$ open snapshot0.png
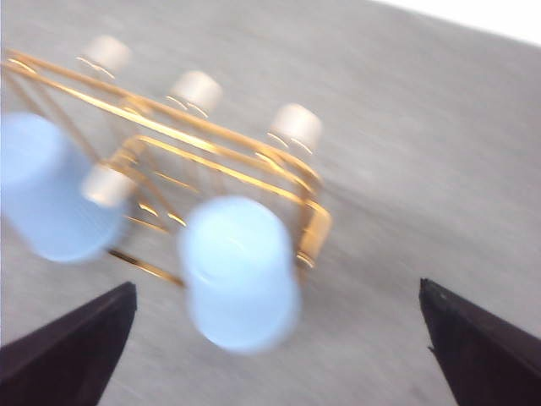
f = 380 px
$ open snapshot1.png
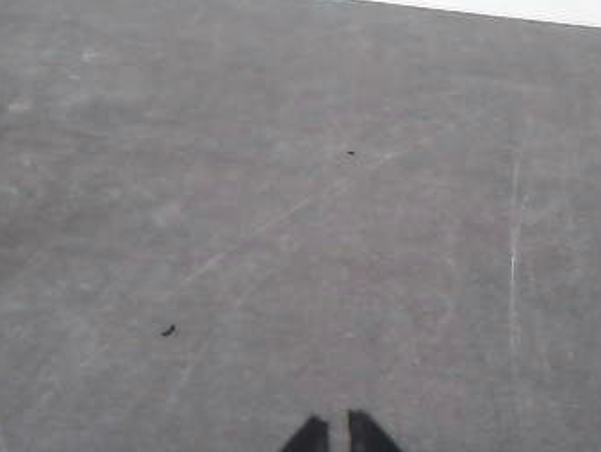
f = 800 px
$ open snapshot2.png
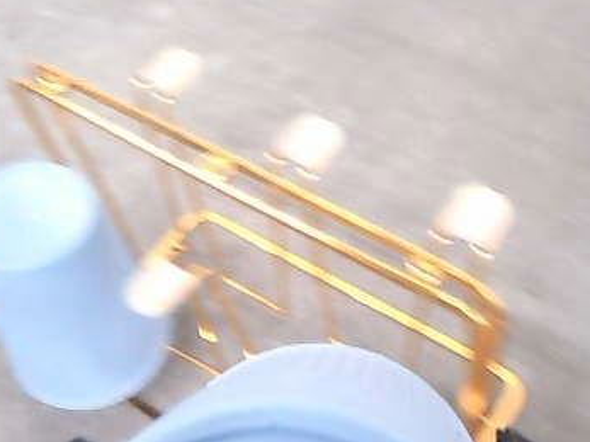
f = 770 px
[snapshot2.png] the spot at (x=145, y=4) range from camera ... 639 mm.
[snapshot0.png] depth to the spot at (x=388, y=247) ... 365 mm.
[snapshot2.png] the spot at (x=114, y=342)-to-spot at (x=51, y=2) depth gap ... 300 mm.
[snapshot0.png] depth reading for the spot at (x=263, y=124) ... 433 mm.
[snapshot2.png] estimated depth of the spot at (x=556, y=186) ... 483 mm.
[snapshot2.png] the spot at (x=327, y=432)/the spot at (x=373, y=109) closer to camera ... The spot at (x=327, y=432).
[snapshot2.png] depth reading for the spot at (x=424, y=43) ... 577 mm.
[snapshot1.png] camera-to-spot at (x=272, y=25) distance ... 620 mm.
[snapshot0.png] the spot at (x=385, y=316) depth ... 335 mm.
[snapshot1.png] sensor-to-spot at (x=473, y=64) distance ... 593 mm.
